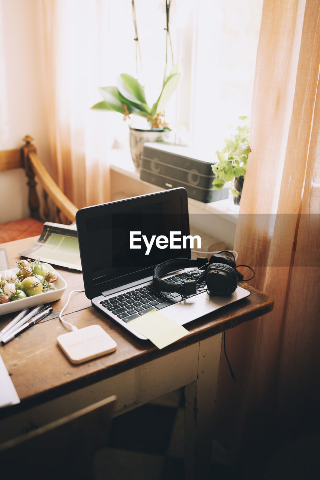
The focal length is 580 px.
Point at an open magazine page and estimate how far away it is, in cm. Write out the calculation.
Pixel: (56, 246)
Edges: (20, 252), (78, 248)
Size in the image = √((78 - 20)² + (252 - 248)²) = 58 px
Physical size ≈ 16.0 cm
Distance = focal length · physical size / size in the image = 580 · 16.0 / 58 = 160.0 cm
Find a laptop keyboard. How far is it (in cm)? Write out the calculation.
Pixel: (145, 299)
Edges: (106, 309), (199, 285)
Size in the image = √((199 - 106)² + (309 - 285)²) = 96 px
Physical size ≈ 21.2 cm
Distance = focal length · physical size / size in the image = 580 · 21.2 / 96 = 128.1 cm
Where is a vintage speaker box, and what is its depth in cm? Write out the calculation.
Pixel: (180, 171)
Edges: (143, 152), (227, 194)
Size in the image = √((227 - 143)² + (194 - 152)²) = 94 px
Physical size ≈ 29.2 cm
Distance = focal length · physical size / size in the image = 580 · 29.2 / 94 = 180.2 cm
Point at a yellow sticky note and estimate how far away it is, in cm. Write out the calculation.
Pixel: (158, 329)
Edges: (131, 320), (184, 336)
Size in the image = √((184 - 131)² + (336 - 320)²) = 55 px
Physical size ≈ 11.5 cm
Distance = focal length · physical size / size in the image = 580 · 11.5 / 55 = 121.3 cm
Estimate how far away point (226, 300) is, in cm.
130.7
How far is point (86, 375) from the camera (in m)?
1.11
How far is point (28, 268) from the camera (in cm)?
138.7
